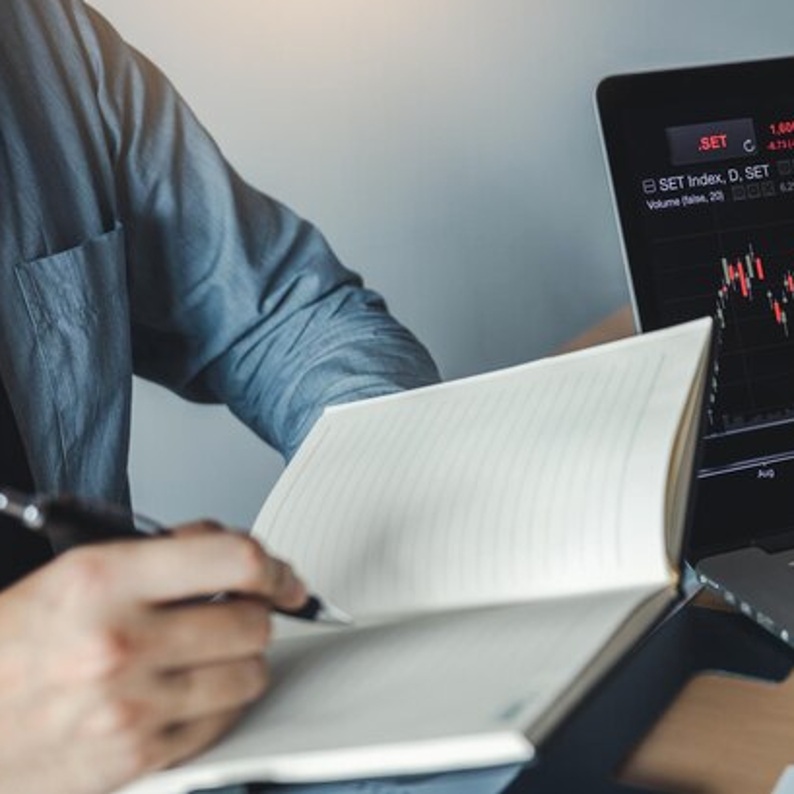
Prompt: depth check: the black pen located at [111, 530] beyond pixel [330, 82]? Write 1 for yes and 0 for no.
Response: 0

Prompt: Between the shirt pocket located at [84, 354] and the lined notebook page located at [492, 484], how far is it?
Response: 0.374 metres

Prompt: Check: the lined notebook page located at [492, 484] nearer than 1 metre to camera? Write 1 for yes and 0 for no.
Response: 1

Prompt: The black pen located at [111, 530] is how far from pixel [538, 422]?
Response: 0.186 metres

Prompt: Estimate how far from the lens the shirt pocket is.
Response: 0.975 metres

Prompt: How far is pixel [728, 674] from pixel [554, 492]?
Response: 0.140 metres

